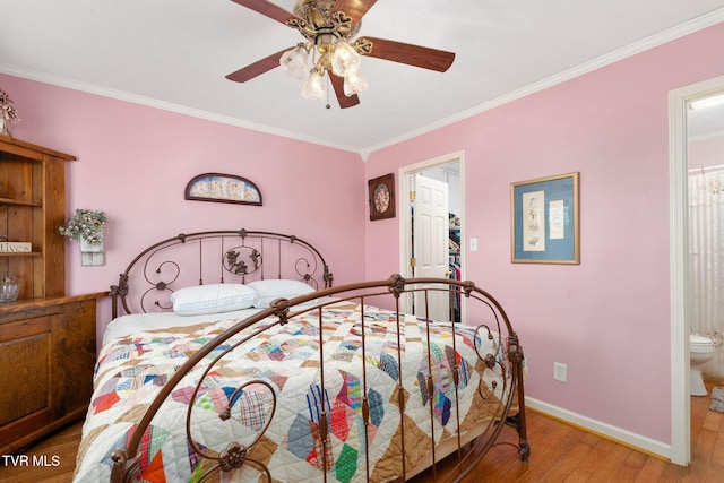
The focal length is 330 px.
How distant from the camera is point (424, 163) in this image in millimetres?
3377

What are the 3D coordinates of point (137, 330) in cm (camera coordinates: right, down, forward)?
(-132, 52, 193)

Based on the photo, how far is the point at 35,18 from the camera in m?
1.77

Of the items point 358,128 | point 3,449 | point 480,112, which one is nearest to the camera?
point 3,449

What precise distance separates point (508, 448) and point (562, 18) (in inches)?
97.0

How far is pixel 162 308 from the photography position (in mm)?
2770

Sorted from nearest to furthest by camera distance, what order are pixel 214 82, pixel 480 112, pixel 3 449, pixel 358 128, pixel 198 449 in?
pixel 198 449 < pixel 3 449 < pixel 214 82 < pixel 480 112 < pixel 358 128

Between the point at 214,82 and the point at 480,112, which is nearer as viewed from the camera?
the point at 214,82

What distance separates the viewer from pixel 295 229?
3.55m

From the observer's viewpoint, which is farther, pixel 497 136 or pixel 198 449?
pixel 497 136

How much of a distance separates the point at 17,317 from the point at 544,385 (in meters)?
3.47

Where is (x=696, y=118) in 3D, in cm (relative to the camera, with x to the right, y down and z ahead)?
(300, -111, 295)

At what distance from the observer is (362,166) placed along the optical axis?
13.6 ft

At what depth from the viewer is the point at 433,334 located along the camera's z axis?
1766 millimetres

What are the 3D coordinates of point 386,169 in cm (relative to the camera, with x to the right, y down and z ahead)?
(28, -85, 386)

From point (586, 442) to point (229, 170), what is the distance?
11.4 ft

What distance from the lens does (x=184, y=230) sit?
289cm

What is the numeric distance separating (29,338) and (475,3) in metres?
3.15

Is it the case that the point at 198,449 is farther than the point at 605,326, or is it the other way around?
the point at 605,326

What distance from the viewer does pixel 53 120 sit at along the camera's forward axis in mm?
2354

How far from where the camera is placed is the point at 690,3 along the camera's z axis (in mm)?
1692

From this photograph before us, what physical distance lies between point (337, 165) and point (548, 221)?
7.68 feet

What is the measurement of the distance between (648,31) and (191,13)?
256 cm
